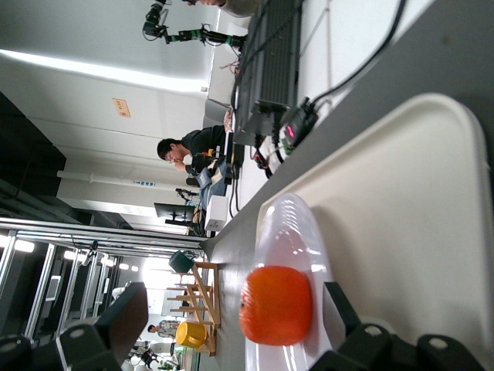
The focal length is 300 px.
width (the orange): 6 cm
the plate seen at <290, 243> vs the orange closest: the orange
